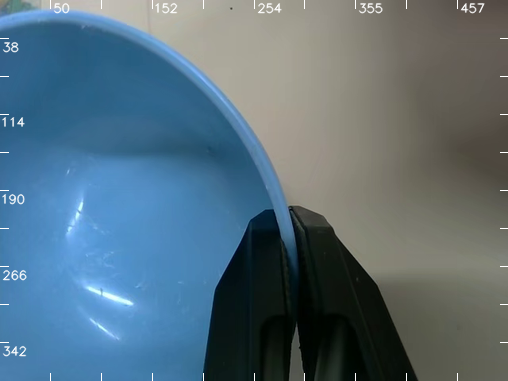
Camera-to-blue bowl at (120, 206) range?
5 inches.
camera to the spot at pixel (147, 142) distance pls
5 inches.
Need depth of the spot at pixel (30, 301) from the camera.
5 inches.
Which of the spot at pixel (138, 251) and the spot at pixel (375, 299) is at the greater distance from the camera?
The spot at pixel (138, 251).
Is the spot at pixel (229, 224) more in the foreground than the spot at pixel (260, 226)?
No.
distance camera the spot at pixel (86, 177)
5 inches.
